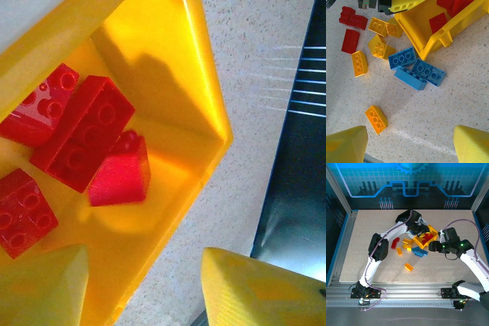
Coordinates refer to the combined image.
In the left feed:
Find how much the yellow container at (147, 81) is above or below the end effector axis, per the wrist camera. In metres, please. Up by 0.044 m.
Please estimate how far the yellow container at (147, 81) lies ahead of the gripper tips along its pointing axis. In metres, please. 0.098 m.
